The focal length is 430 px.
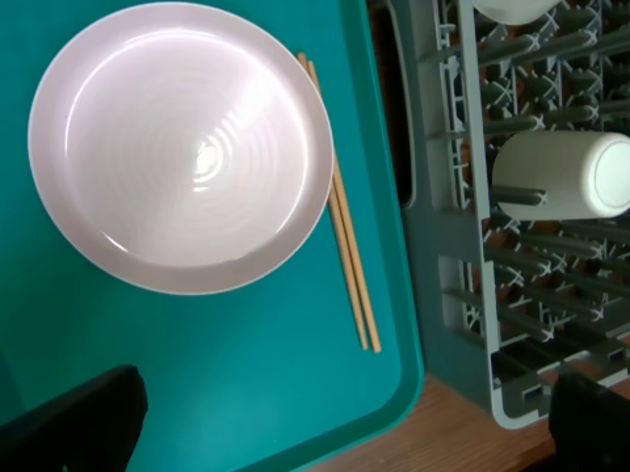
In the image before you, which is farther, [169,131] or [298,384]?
[298,384]

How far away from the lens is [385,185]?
337mm

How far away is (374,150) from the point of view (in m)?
0.334

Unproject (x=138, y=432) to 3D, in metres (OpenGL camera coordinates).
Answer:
(-0.039, -0.043, -0.096)

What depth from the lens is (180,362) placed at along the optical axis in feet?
1.055

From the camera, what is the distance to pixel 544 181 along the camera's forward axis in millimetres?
293

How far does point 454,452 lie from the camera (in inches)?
16.43

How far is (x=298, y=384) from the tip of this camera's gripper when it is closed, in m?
0.273

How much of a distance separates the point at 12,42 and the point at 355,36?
8.51 inches

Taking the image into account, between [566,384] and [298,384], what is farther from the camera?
[298,384]

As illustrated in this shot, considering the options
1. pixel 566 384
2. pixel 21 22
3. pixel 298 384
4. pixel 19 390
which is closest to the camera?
pixel 566 384

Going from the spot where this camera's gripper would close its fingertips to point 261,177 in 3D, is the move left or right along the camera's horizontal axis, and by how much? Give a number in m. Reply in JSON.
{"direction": "left", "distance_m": 0.045}

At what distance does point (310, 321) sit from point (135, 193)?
0.526 feet

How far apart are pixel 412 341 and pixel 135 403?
300 millimetres

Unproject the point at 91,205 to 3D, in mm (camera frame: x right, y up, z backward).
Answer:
(-142, 20, -283)

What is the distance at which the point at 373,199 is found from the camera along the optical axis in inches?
13.66

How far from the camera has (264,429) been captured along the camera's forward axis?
13.76 inches

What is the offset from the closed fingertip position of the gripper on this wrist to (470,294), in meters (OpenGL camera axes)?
(0.106, -0.008, -0.206)

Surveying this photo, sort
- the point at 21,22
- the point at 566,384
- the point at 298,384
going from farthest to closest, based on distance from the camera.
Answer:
the point at 298,384
the point at 21,22
the point at 566,384

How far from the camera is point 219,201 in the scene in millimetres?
309

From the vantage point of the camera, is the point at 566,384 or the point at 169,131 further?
the point at 169,131

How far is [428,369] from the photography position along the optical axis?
366 millimetres

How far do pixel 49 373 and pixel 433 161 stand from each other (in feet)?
0.982

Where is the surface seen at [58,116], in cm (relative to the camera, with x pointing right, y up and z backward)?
(-15.2, 7.1, -26.4)

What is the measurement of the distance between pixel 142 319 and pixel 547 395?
0.313 metres

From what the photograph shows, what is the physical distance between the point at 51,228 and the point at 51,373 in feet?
0.321

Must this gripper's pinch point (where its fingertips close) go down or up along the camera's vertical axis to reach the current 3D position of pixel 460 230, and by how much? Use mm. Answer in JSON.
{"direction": "up", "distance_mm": 38}
